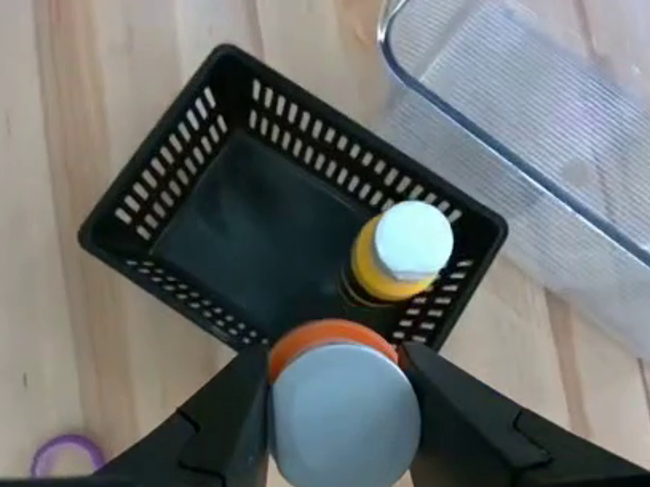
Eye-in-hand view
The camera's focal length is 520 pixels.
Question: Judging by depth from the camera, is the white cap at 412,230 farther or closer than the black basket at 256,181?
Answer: closer

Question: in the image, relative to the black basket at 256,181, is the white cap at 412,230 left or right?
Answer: right

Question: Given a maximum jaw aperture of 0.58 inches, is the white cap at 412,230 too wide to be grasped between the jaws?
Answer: yes

